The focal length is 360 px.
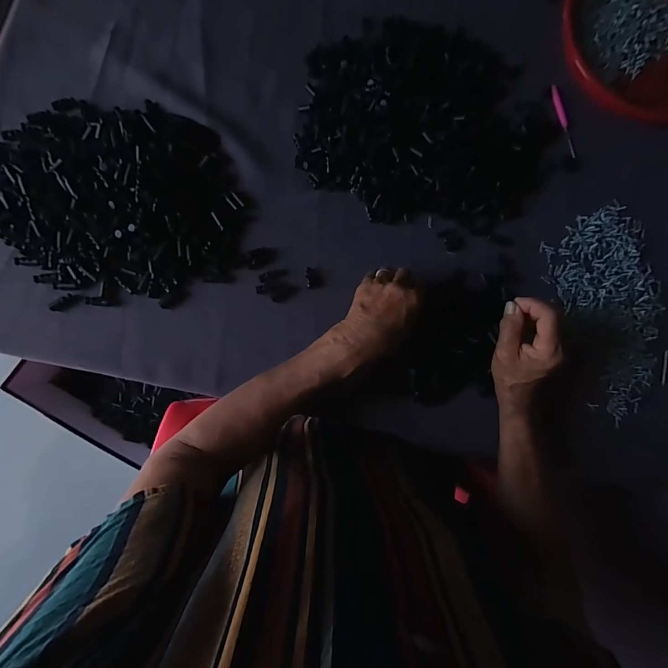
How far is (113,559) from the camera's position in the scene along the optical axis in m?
0.215

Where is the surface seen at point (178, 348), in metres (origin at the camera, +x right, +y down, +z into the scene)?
(-0.174, 0.017, 0.417)

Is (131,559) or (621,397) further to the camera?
(621,397)

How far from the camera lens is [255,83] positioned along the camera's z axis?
18.40 inches

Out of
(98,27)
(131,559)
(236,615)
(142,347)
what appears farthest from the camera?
(98,27)

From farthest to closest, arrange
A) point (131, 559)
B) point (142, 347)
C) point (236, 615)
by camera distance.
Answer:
1. point (142, 347)
2. point (131, 559)
3. point (236, 615)

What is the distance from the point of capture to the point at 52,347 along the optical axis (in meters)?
0.411

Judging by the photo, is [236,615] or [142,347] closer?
[236,615]

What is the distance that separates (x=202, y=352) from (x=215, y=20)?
415 millimetres

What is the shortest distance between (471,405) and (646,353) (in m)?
0.252

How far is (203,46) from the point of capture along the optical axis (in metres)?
0.471

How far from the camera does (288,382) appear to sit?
347 millimetres

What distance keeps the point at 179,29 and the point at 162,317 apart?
364 mm

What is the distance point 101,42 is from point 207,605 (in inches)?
23.64

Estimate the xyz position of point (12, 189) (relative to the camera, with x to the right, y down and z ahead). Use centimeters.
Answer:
(-34.8, -15.6, 41.8)

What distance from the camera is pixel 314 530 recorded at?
24.0 centimetres

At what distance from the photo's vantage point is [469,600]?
23.4 centimetres

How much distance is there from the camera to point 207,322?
0.424 metres

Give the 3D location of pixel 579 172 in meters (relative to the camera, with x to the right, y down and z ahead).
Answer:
(0.326, -0.214, 0.475)

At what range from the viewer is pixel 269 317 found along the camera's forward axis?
43.0 cm

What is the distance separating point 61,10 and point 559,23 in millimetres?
636

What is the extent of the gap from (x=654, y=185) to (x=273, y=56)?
0.541 m

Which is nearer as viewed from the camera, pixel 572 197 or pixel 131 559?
pixel 131 559
